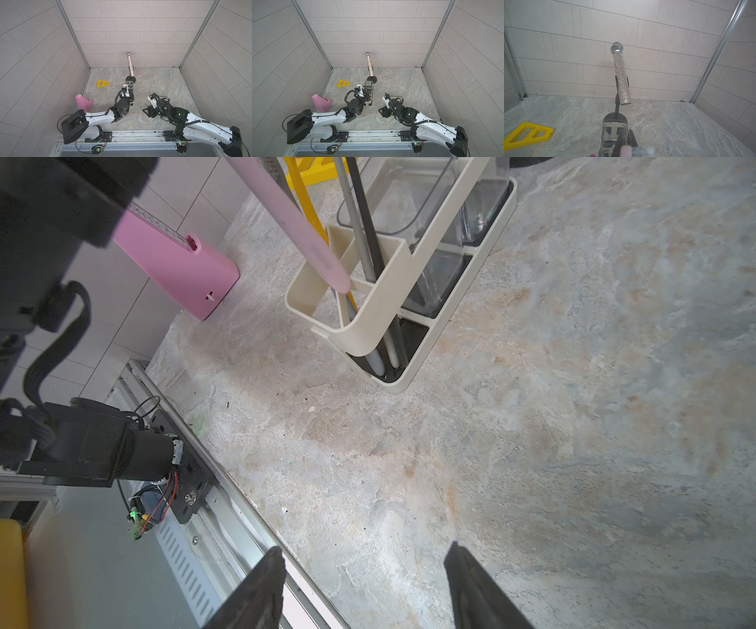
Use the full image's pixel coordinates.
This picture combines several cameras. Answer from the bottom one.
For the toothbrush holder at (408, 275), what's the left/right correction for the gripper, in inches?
right by 1.2 inches
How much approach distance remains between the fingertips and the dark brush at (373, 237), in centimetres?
~14.9 centimetres
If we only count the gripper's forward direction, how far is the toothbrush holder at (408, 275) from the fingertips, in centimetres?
~15.2 centimetres
